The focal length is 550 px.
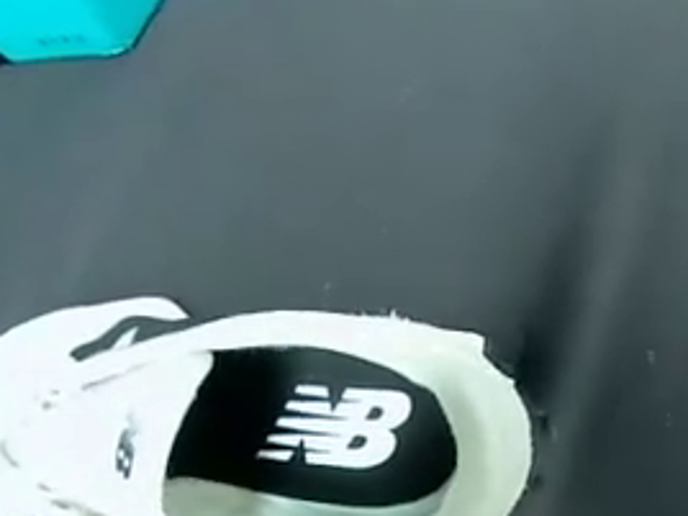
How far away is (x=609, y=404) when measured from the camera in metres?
0.212

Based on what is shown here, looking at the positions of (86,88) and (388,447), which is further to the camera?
(86,88)

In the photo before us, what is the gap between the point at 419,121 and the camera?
266mm

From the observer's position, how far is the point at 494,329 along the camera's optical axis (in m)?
0.231

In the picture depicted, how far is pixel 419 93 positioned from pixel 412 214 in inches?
2.67

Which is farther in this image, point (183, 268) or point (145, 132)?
point (145, 132)

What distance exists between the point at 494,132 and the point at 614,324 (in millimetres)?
110

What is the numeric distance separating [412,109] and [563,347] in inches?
5.49

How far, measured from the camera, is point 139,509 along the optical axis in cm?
13.7

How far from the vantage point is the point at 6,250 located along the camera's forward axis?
305 millimetres

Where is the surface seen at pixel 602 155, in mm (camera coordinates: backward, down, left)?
(-244, -56, -124)

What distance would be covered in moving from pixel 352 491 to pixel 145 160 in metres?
0.216

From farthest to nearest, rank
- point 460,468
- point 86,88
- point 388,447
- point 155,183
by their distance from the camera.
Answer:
point 86,88 → point 155,183 → point 388,447 → point 460,468

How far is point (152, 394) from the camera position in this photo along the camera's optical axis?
152 mm

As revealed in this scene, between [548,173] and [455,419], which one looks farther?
[548,173]

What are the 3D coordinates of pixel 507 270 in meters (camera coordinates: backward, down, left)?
(-0.237, 0.005, -0.073)

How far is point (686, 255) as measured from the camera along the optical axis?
0.732 ft

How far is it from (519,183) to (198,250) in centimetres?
16.1

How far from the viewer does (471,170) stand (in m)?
0.254

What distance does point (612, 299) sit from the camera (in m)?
0.224

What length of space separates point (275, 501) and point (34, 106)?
32.2 centimetres

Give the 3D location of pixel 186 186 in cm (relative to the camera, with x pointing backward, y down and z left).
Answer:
(-28.3, -4.1, 8.5)

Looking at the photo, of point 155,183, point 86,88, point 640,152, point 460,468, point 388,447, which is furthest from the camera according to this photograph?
point 86,88
